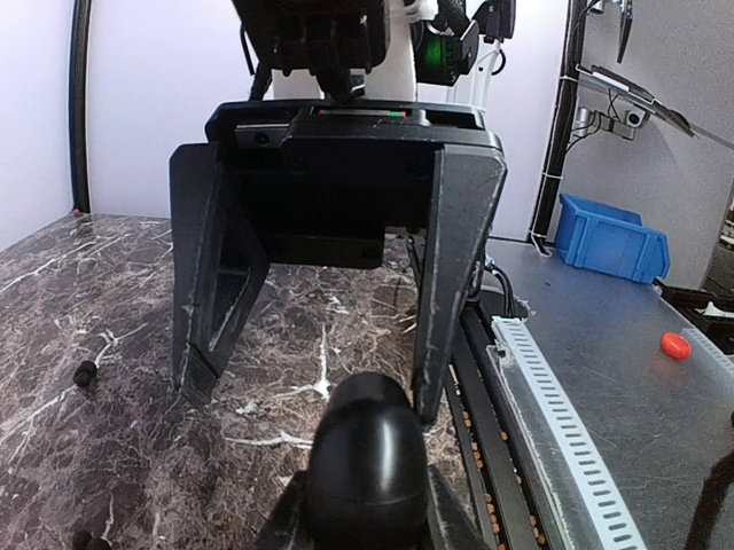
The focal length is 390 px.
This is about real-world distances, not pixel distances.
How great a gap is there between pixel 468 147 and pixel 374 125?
1.19 inches

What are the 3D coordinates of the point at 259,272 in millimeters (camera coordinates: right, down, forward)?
(-39, -2, 155)

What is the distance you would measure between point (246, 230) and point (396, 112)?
69 mm

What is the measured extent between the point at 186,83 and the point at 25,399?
2.108ft

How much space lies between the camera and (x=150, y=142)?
71.1 centimetres

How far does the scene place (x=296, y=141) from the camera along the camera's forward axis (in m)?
0.117

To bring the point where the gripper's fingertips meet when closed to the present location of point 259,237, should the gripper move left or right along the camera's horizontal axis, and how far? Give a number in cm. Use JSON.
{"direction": "left", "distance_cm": 4.2}

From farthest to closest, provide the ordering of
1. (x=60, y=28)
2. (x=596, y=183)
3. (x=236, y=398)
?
(x=596, y=183) → (x=60, y=28) → (x=236, y=398)

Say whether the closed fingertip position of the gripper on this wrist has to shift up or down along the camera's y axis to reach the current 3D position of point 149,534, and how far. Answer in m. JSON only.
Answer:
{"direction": "down", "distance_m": 0.103}

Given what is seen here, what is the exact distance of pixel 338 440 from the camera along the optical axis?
2.81 inches

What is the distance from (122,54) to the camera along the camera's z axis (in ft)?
2.057

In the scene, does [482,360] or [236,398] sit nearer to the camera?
[236,398]

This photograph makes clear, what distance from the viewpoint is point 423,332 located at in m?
0.097

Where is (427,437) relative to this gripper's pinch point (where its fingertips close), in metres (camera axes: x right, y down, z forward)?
(0.052, 0.072, 0.198)

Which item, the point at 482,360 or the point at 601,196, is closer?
the point at 482,360

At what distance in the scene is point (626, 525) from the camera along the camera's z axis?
201mm

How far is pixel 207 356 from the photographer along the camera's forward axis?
11.0 cm

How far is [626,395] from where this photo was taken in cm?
34.0

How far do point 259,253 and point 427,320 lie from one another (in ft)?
0.275

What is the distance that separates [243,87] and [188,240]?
26.80 inches

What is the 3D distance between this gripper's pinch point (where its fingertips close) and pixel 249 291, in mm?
84

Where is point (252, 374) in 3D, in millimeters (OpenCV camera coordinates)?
(-94, 87, 338)

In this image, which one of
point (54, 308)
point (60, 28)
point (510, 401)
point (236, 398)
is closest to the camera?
point (236, 398)

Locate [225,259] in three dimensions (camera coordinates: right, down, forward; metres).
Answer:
(-0.050, -0.007, 0.144)

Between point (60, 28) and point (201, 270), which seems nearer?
point (201, 270)

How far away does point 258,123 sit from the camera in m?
0.130

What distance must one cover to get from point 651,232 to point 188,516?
32.10 inches
